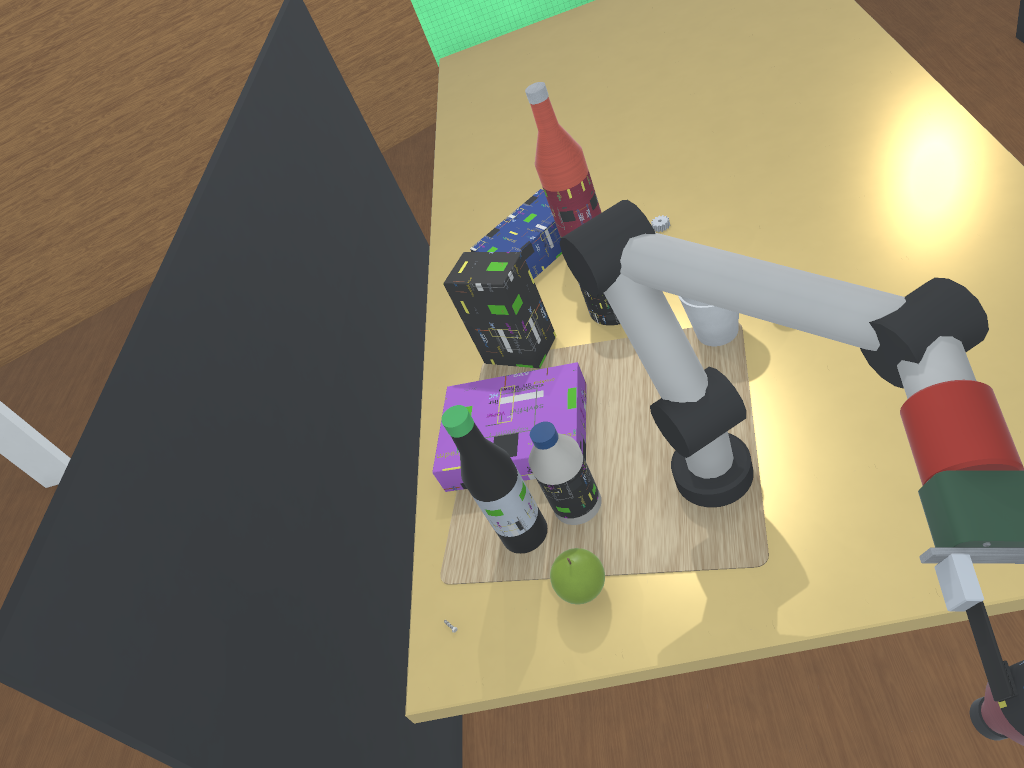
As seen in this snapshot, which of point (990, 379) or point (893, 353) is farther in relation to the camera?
point (990, 379)

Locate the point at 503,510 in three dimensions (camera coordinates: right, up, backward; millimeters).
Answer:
(-10, -143, -864)

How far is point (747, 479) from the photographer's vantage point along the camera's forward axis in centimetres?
86.9

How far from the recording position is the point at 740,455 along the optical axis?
0.88m

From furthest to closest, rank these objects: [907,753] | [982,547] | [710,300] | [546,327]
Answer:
[907,753] > [546,327] > [710,300] > [982,547]

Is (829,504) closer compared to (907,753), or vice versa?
(829,504)

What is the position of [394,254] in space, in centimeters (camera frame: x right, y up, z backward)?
(-33.3, 36.7, -216.2)

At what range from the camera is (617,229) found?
2.458 feet

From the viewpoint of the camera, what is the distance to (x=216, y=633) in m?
1.00

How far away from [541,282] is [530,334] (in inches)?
8.05

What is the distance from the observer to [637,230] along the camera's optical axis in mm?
750

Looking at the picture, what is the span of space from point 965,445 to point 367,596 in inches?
44.13

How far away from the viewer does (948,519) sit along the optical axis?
1.857ft

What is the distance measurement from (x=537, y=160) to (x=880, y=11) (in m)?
2.78

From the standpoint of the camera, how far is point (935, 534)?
583mm

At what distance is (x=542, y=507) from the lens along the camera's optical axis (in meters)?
0.97

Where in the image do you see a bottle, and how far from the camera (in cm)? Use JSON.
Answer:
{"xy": [495, 484], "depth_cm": 83.4}

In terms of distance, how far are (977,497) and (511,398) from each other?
0.60 m
